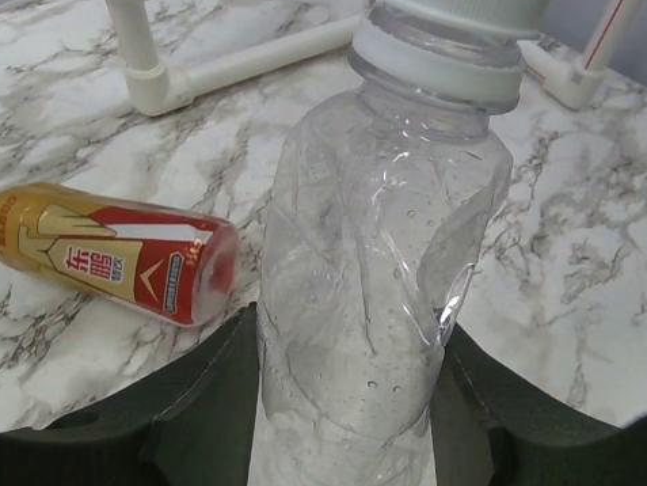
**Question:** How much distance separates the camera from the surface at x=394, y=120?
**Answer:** 9.4 cm

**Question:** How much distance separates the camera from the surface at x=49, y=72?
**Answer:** 51.1 cm

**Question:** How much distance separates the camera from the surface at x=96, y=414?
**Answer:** 8.0 cm

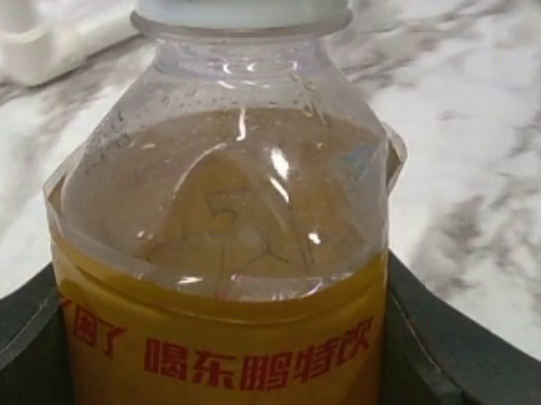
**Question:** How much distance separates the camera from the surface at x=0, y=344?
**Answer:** 9.0 cm

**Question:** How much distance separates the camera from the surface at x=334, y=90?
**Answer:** 10.2 cm

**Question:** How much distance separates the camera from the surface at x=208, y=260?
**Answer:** 9.2 cm

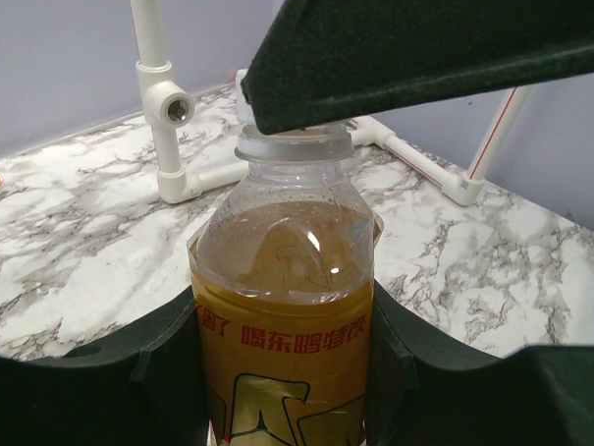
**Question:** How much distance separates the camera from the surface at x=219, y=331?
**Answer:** 9.7 cm

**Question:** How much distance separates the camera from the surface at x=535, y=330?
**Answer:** 41.7 cm

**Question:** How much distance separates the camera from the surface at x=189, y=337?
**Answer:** 10.0 cm

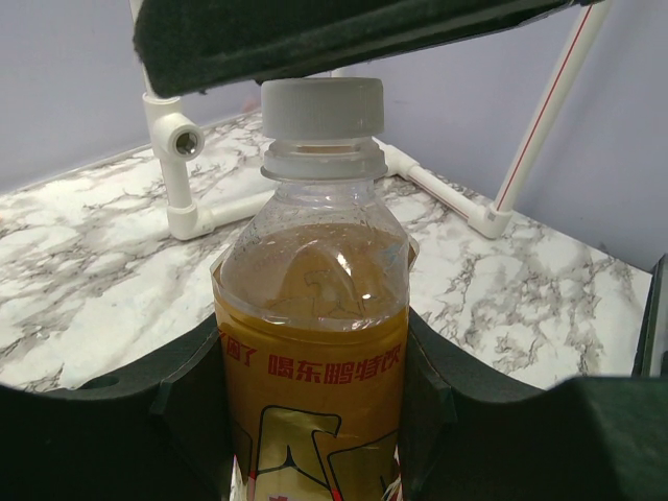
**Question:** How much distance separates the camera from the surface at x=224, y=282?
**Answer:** 10.1 cm

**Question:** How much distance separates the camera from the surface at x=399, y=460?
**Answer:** 11.5 cm

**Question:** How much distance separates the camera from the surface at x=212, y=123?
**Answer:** 73.8 cm

